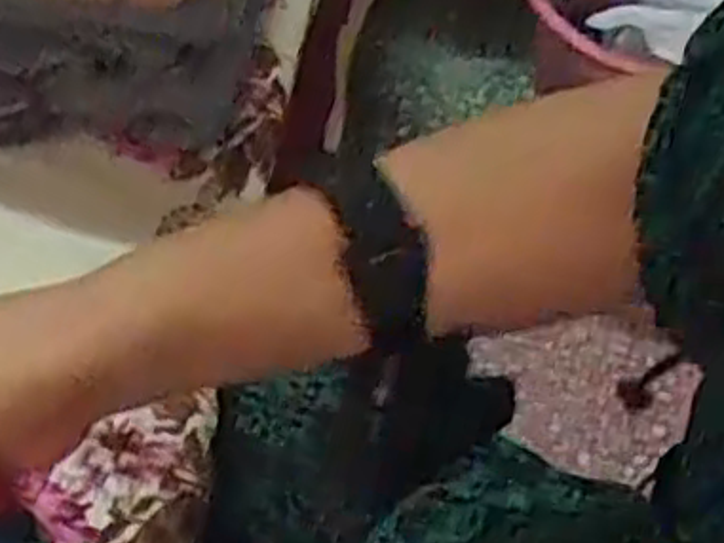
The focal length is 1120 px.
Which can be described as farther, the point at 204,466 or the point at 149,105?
the point at 149,105

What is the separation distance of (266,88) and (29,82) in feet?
0.45

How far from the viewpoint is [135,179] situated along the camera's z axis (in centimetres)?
60.3

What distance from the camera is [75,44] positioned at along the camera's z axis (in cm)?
56.8

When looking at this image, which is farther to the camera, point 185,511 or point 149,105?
point 149,105

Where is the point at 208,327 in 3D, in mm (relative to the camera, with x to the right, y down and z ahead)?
(-47, 17, 339)

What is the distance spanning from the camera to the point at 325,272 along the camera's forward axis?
1.146 feet

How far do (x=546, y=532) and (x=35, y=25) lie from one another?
351 mm

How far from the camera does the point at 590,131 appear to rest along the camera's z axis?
1.290ft

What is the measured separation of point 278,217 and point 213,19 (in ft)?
0.85

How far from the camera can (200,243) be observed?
34.1 cm

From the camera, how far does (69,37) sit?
1.855 ft

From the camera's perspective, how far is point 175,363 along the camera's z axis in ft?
1.12

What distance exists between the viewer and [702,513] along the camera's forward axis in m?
0.43

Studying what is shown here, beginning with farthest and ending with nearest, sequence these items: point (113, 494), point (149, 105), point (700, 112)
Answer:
1. point (149, 105)
2. point (113, 494)
3. point (700, 112)

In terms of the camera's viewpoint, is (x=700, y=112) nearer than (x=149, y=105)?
Yes

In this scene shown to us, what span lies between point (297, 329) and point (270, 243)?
3.1 cm

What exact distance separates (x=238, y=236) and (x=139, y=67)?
0.27 metres

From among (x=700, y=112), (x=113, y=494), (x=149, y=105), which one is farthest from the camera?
(x=149, y=105)

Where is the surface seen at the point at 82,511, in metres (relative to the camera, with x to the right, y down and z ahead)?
(-0.122, 0.104, 0.483)

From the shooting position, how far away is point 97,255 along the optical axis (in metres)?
0.58

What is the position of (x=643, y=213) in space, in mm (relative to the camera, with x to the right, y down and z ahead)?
(89, -19, 370)

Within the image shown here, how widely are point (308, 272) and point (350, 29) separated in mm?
841
